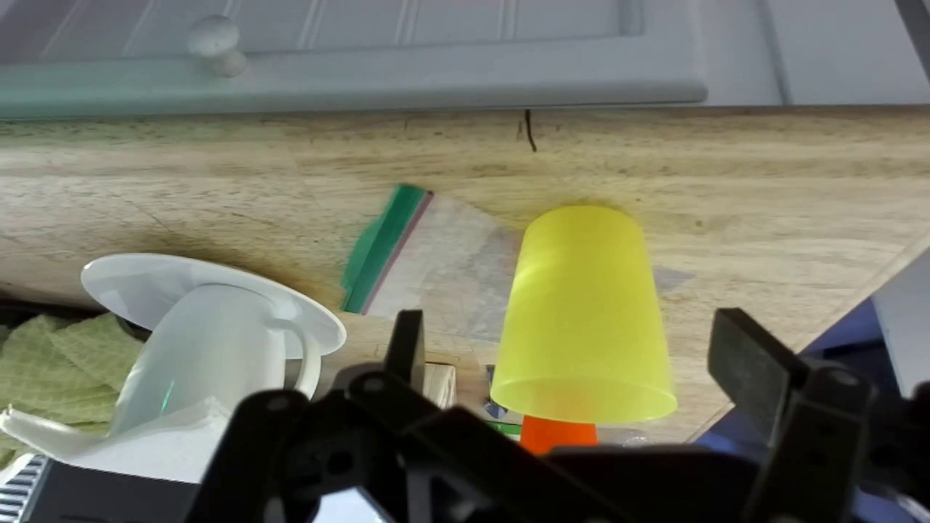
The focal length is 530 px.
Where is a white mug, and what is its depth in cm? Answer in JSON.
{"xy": [211, 348], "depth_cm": 31.9}
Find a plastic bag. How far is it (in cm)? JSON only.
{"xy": [465, 268], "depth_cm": 31.2}
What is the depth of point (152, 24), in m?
0.290
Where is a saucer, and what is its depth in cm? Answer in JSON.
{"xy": [139, 280], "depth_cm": 34.0}
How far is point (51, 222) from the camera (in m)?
0.308
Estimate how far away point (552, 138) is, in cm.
21.8
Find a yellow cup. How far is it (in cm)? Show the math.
Position in the image: (585, 305)
Opposite edges: (499, 339), (660, 311)
Size in pixels = sqrt((660 - 499)**2 + (339 - 311)**2) = 163 px
Real size ~ 7.1 cm
Depth = focal length * real size / size in pixels = 530 * 7.1 / 163 = 23.1 cm
